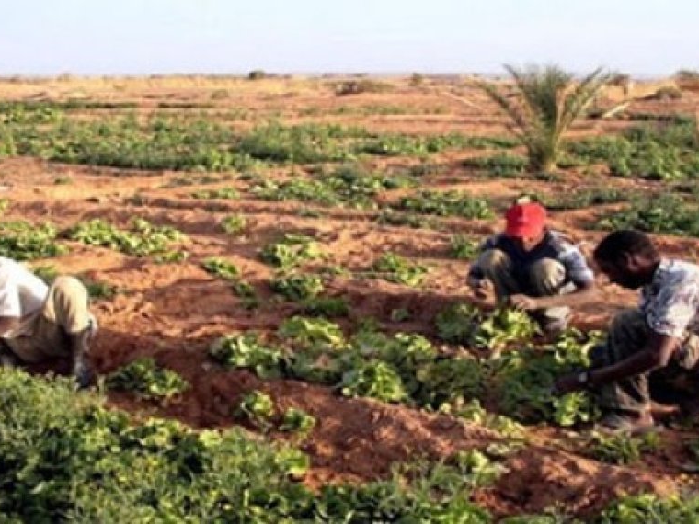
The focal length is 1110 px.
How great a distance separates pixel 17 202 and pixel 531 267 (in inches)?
310

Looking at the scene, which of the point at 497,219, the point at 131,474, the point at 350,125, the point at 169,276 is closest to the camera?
the point at 131,474

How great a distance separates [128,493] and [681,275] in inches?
116

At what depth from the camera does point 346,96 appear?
1560 inches

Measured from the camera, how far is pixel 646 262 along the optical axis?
565 centimetres

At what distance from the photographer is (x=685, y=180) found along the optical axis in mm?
15242

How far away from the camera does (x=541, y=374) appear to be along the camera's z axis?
6.56 meters

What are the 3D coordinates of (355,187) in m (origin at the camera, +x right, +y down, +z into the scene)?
(0.08, -0.95, 14.18)

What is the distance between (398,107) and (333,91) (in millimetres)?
14206

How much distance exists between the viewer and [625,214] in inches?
475

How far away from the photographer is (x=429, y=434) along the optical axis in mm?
5672

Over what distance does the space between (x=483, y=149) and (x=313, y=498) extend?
15.3 meters

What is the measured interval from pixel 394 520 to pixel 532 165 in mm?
12136

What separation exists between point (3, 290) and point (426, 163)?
1168 centimetres

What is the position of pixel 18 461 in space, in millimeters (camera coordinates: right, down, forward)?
(-1556, 937, 5213)

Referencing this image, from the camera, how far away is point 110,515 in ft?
14.8

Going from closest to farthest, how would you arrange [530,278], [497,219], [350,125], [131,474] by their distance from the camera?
[131,474] → [530,278] → [497,219] → [350,125]

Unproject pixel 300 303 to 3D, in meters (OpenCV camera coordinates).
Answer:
(-0.37, 0.32, 8.44)

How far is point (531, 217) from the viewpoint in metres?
6.88

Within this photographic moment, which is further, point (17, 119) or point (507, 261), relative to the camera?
point (17, 119)

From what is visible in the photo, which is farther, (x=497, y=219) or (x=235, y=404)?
(x=497, y=219)

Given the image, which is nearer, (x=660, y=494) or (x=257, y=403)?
(x=660, y=494)

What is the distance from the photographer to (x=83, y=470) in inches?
196
